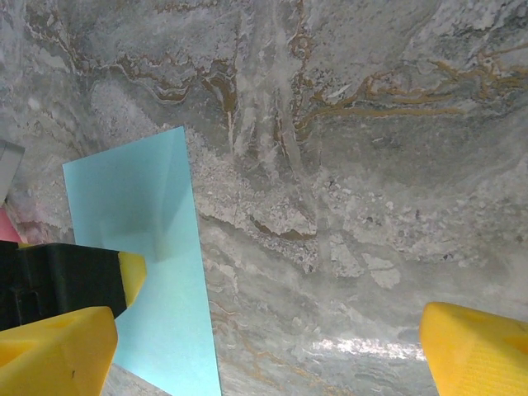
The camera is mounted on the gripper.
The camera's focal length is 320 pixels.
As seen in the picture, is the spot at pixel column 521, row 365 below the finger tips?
Yes.
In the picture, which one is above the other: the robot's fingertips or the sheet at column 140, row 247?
The sheet at column 140, row 247 appears above the robot's fingertips in the picture.
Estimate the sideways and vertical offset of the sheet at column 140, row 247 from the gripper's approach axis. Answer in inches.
The gripper should go 4 in to the left and 3 in down.
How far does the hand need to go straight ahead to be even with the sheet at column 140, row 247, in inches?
Something like 5 in.
